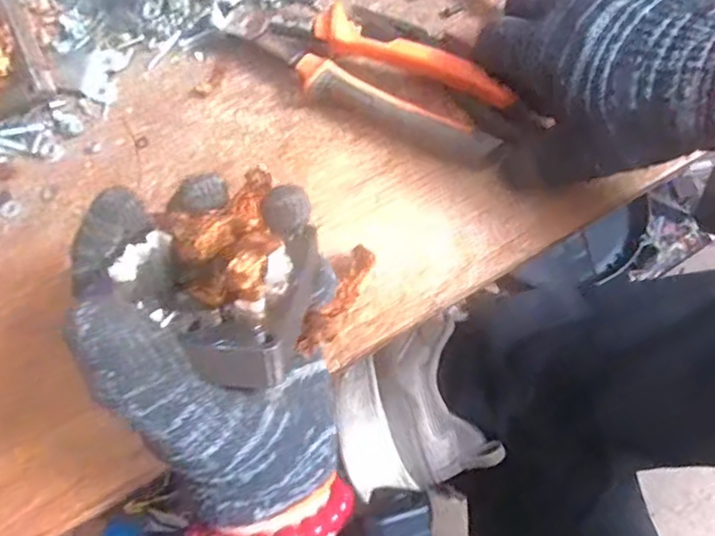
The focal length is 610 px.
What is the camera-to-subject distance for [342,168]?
36.2 centimetres

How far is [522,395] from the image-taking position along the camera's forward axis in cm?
42.7

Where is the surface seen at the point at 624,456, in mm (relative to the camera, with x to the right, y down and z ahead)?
(190, 134, 420)

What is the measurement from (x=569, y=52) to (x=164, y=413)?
229 millimetres

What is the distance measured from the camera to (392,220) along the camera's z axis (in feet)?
1.136

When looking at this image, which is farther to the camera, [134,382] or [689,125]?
[689,125]

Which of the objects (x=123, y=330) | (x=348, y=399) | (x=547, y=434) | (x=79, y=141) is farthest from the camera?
(x=348, y=399)

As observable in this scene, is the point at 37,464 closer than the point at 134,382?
No

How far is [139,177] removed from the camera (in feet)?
1.209

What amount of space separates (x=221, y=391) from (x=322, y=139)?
7.45 inches

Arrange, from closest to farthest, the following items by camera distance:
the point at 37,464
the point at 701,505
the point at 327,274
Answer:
the point at 327,274
the point at 37,464
the point at 701,505

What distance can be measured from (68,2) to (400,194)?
264 mm

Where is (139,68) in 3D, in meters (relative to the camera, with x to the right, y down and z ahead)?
(-0.140, -0.129, 0.401)

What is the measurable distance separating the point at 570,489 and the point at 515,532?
4.9cm

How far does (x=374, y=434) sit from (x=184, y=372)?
256 mm

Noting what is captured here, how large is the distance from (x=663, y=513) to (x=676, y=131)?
31.98 inches

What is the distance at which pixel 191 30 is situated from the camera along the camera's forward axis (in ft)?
1.331

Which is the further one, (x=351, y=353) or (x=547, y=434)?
(x=547, y=434)

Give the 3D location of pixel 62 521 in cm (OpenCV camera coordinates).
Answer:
(-14.2, 12.2, 30.6)

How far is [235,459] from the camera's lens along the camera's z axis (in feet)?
0.767

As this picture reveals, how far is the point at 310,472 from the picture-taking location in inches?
10.38

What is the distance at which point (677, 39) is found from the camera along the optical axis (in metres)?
0.250

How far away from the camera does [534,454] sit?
0.421 metres
